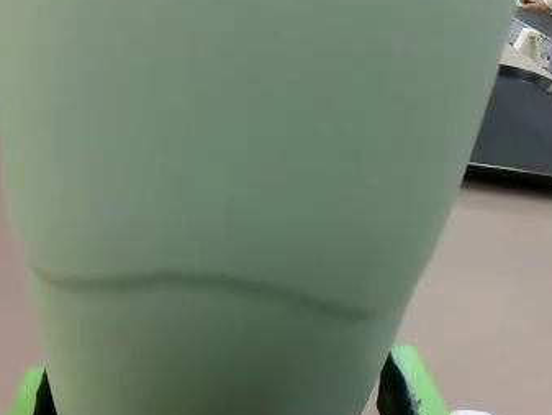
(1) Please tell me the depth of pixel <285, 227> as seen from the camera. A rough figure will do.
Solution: 0.07m
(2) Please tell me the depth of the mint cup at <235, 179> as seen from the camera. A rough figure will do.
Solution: 0.06m
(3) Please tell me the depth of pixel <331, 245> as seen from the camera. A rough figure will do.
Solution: 0.07m
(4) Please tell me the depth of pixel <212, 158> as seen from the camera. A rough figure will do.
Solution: 0.06m
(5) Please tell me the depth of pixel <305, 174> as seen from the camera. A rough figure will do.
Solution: 0.06m
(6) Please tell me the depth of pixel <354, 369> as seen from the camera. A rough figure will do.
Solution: 0.09m
